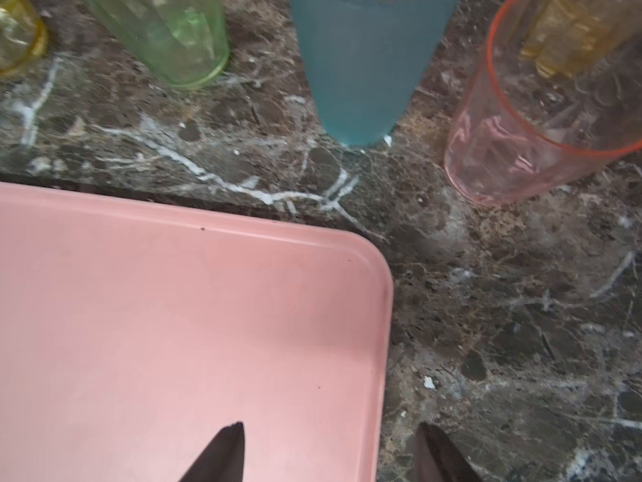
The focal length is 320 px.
Prompt: Robot, how far forward along the gripper's axis is the frosted blue tumbler seen at (x=370, y=14) from your fingertips?
A: 4.1 centimeters
B: 8.3 centimeters
C: 16.7 centimeters
D: 2.0 centimeters
Response: B

Prompt: teleop check: sideways distance from claw to the frosted blue tumbler seen at (x=370, y=14)?
Response: 1.8 centimeters right

Prompt: Along the approach axis only, how far from the fingertips to the salmon-pink tray seen at (x=89, y=328)?
A: 11.0 centimeters
B: 6.7 centimeters
C: 17.9 centimeters
Response: A

Prompt: From the jaws, how far left or right is the salmon-pink tray seen at (x=89, y=328)?
A: 15.5 centimeters left
B: 15.5 centimeters right
Response: A

